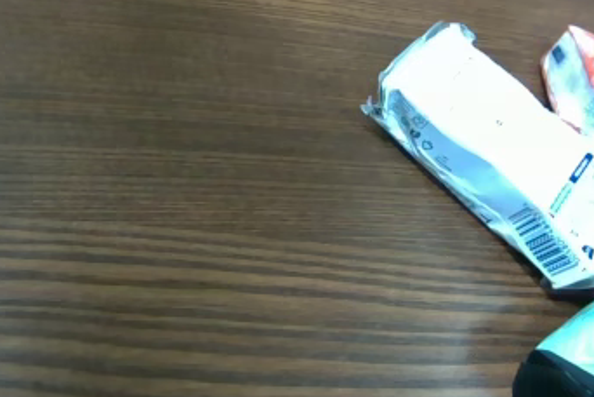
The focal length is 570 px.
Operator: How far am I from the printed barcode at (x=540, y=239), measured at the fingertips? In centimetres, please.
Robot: 18.9
